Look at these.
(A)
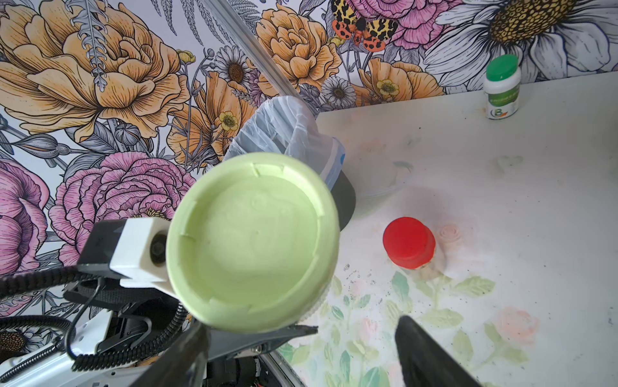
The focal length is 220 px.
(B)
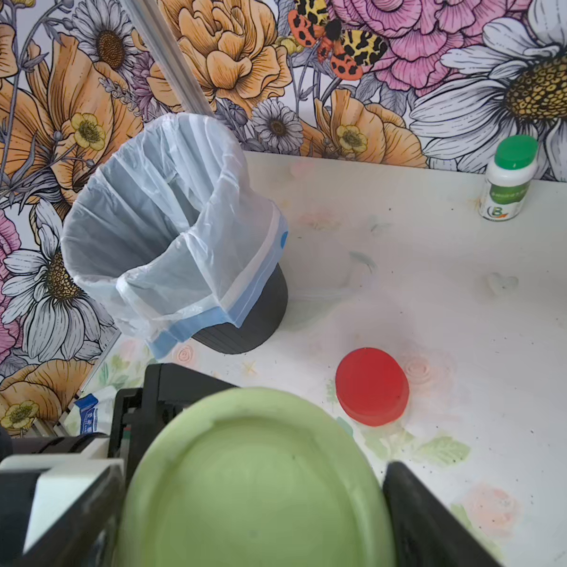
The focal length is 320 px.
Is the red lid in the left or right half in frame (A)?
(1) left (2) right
(2)
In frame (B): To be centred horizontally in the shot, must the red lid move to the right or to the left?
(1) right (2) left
(2)
